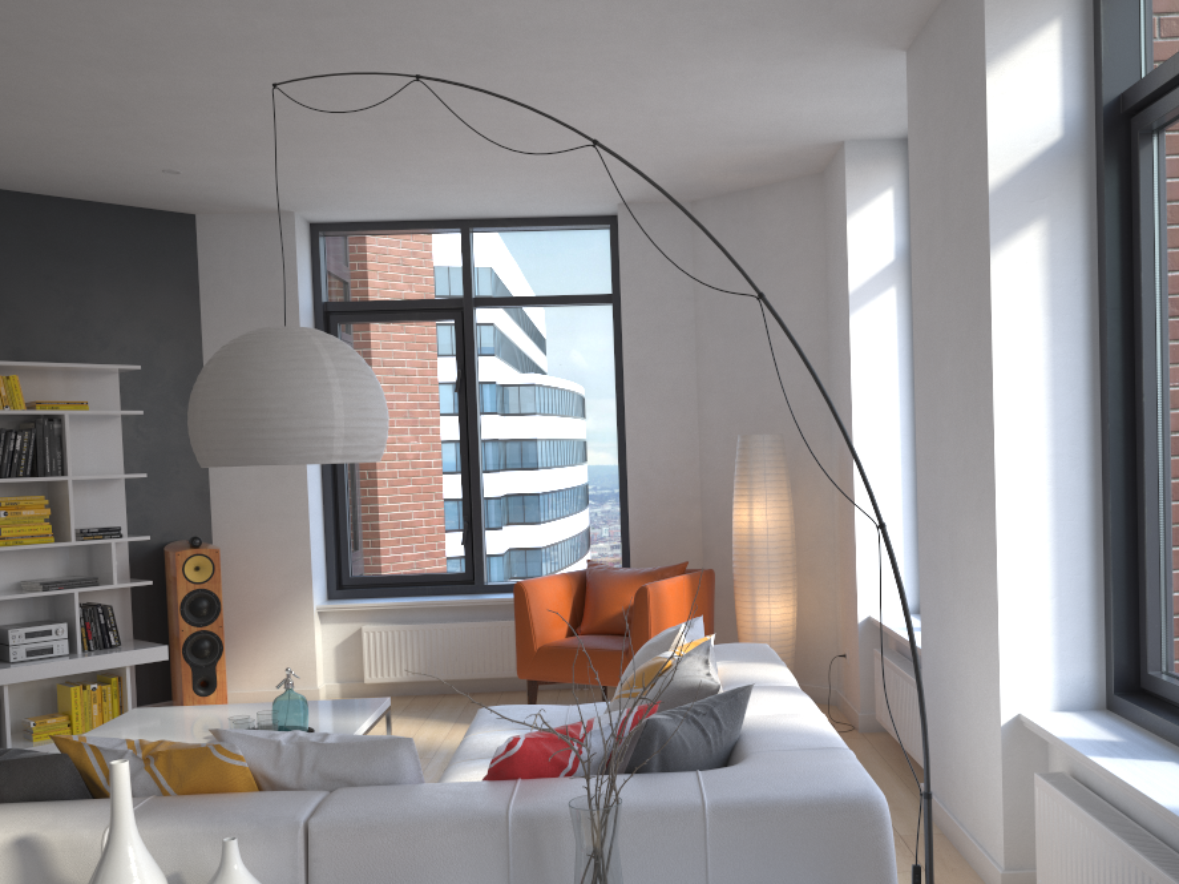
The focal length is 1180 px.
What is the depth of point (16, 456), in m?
6.135
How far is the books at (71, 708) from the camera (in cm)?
632.6
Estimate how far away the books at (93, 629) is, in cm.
647.0
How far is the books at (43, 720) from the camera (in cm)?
624.1
